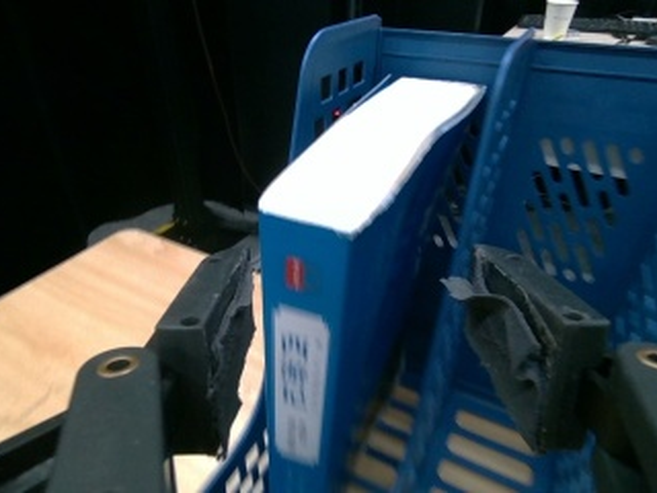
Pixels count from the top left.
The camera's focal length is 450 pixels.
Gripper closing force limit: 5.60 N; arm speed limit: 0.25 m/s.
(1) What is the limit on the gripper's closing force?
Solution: 5.60 N
(2) Range to the spot at (3, 405)? Measure in centimeters. Leave out the unit.
Solution: 35.4
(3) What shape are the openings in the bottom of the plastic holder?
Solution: They are long slots with rounded ends.
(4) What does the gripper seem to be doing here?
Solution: It seems to be putting a book into a plastic holder or taking it out.
(5) Quick one: depth of the spot at pixel (608, 124)? Measure in centimeters. Leave out the unit.
Solution: 22.6
(6) How far is the spot at (290, 46) from me, looking through this camera? Measure in centimeters. Leave out the unit.
Solution: 126.1
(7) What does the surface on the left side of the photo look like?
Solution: It is a flat, light surface with a wood-like look.
(8) Judging from the image, how far is the spot at pixel (608, 124) from the spot at (3, 405)? Measure in centimeters. Leave out the unit.
Solution: 46.5
